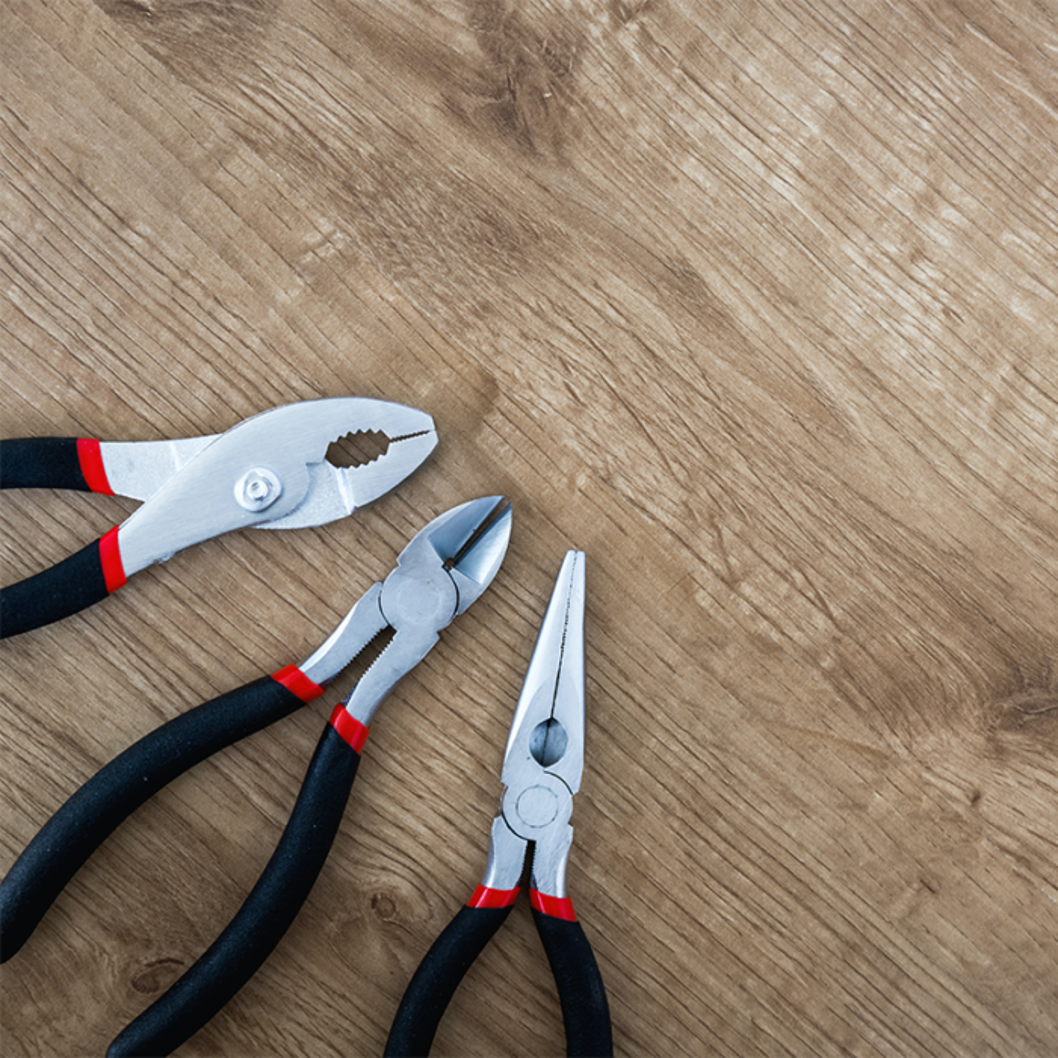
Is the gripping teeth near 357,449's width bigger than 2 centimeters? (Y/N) N
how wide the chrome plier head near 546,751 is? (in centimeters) Around 1.7 centimeters across.
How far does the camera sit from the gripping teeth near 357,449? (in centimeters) Close to 28.3 centimeters.
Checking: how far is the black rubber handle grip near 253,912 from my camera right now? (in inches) Looks like 10.2 inches.
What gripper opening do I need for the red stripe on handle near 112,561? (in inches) About 0.2 inches across.
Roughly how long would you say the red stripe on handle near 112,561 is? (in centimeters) Around 1.4 centimeters, longest side.
